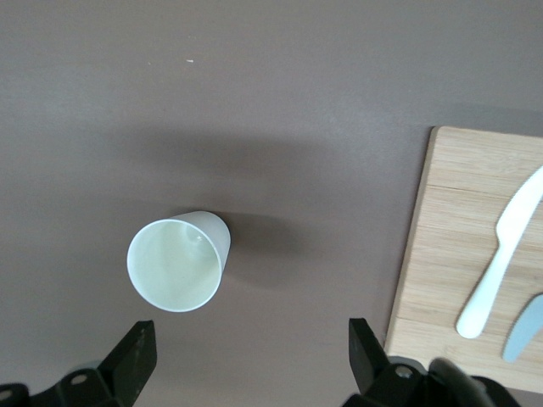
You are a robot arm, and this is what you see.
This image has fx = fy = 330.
<question>which one closer to camera, the surface at (42, 322) or the white plastic knife @ (499, 264)?</question>
<answer>white plastic knife @ (499, 264)</answer>
<question>Depth estimate for the surface at (255, 136), please. Measure in inches. Digits only.</question>
<answer>12.2</answer>
<question>how far apart the white plastic knife @ (499, 264) and the surface at (482, 173)
Measure in inches. Digits only.</question>
<answer>3.3</answer>
<question>How far are the surface at (269, 186) and the surface at (111, 334) from each other? Measure in inches. Digits only.</question>
<answer>9.5</answer>
